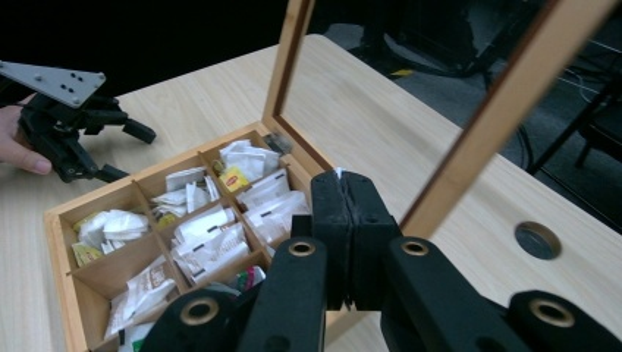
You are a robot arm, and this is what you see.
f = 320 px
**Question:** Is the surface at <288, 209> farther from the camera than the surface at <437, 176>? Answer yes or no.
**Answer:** Yes.

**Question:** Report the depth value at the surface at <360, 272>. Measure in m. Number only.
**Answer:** 0.080

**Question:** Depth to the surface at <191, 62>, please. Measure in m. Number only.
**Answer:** 0.800

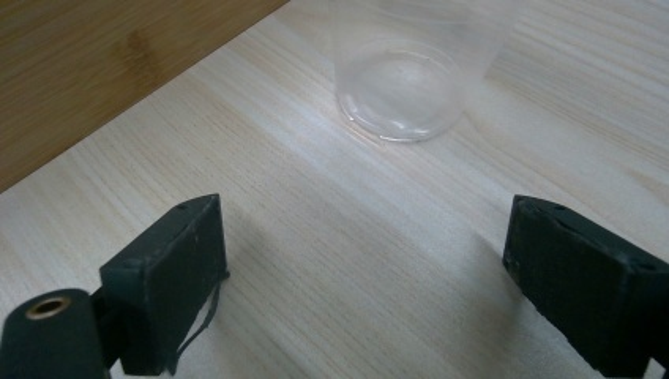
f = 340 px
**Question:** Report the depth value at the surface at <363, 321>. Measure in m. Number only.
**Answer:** 0.094

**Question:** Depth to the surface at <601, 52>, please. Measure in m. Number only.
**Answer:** 0.145

